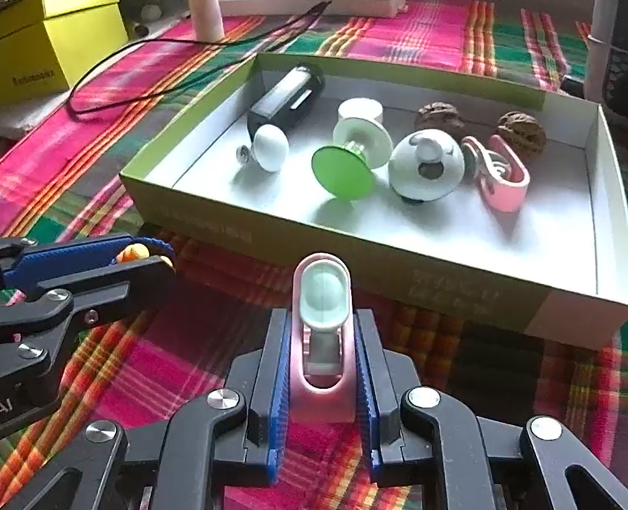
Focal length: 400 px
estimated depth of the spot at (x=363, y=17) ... 0.381 m
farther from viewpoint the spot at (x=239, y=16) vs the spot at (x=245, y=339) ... The spot at (x=239, y=16)
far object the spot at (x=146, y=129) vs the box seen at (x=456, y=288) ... The spot at (x=146, y=129)
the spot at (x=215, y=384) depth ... 0.152 m
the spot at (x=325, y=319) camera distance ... 0.109 m
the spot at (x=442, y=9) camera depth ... 0.393 m
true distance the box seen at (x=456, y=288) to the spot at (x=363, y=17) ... 0.363 m
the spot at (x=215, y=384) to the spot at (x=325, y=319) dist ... 0.069 m
